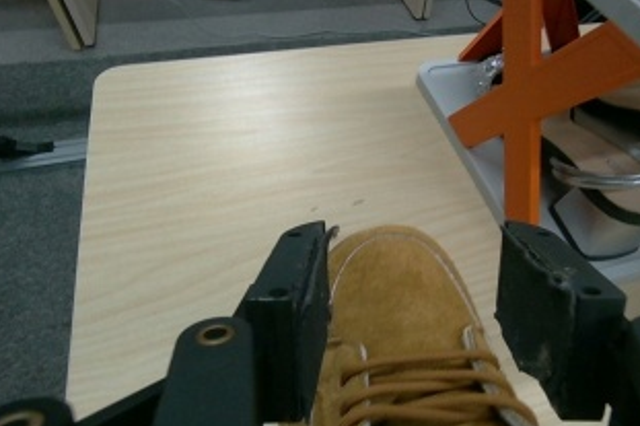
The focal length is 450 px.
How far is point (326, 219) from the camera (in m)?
0.320
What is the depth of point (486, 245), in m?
0.320
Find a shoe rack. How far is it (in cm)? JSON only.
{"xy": [591, 62], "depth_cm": 22.3}
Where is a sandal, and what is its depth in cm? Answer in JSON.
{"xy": [616, 200], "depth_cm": 27.5}
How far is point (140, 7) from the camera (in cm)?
159.7
